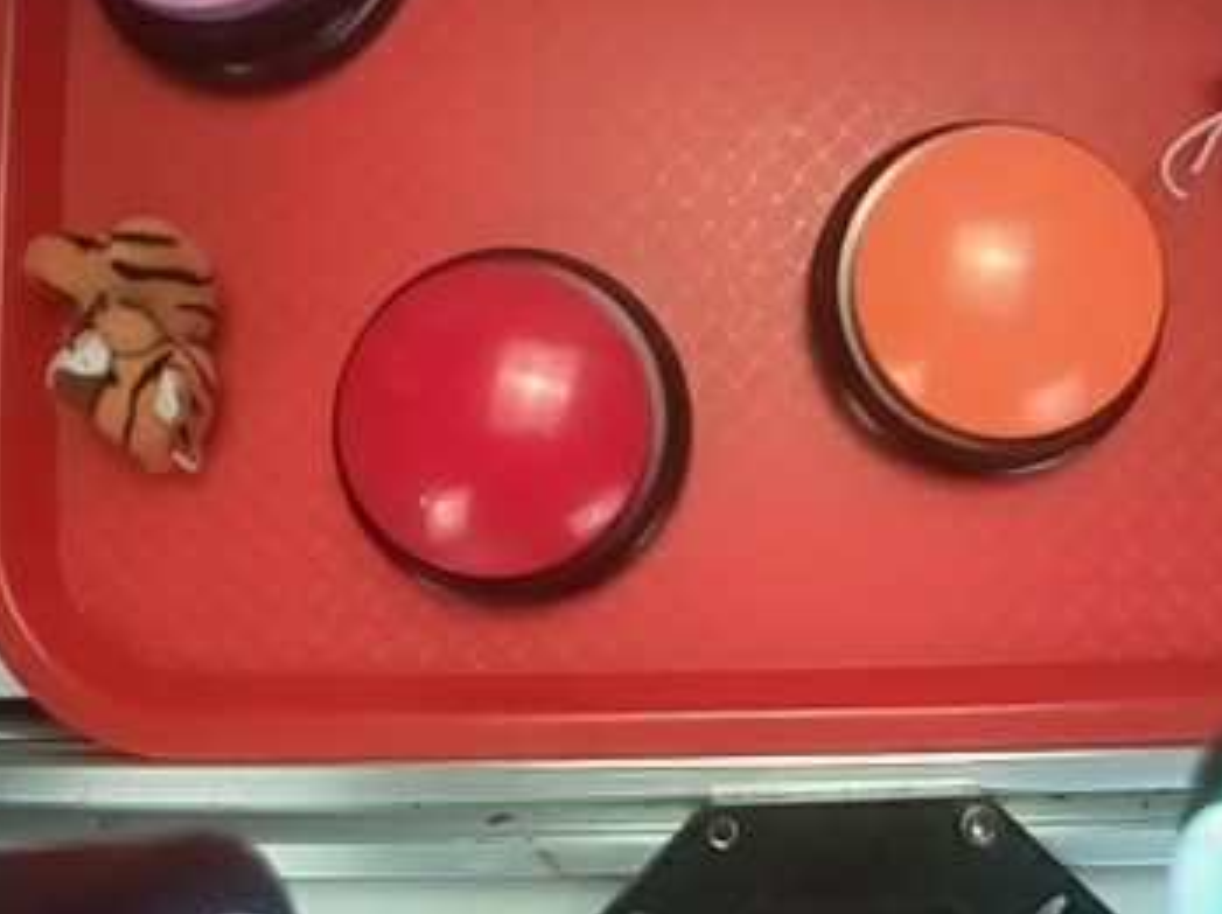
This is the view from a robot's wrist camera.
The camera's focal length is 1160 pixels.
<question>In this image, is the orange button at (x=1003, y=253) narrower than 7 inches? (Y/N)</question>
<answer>Y</answer>
